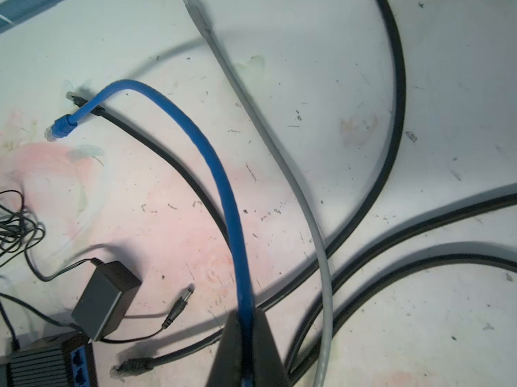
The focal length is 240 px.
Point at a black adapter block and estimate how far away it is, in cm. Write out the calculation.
Location: (111, 288)
Endpoints: (85, 289), (126, 311)
Apparent size = √((126 - 85)² + (311 - 289)²) = 47 px
Actual size ≈ 3.9 cm
Distance = focal length × actual size / apparent size = 240 × 3.9 / 47 = 19.9 cm
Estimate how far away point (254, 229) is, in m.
0.20
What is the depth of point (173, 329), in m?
0.21
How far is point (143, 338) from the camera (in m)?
0.21
